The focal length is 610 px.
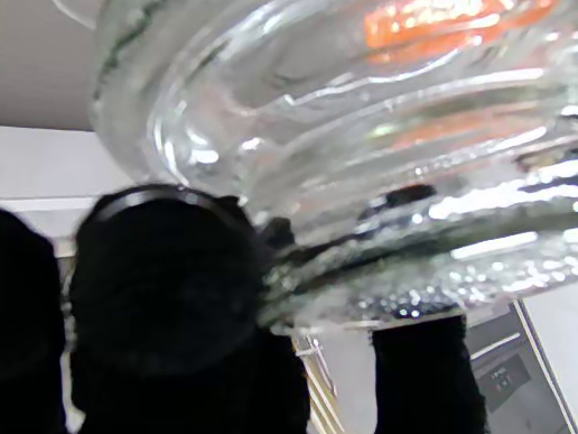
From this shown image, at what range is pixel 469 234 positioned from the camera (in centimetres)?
8.7

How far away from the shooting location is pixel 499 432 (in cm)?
80.1

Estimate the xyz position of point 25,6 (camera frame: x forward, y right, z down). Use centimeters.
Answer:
(29.9, -13.4, -10.7)

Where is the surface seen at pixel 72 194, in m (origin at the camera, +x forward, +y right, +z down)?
(0.440, -0.160, -0.017)

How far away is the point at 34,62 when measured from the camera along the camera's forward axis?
1.167 feet

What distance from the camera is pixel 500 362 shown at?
2.990 feet

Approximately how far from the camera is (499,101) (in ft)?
0.284

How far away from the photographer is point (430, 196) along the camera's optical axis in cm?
8.7

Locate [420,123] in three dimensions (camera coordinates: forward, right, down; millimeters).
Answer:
(87, 18, -13)

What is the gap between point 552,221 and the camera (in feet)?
0.286

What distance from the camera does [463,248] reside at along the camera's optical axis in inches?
3.42

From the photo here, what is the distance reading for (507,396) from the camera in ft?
2.874
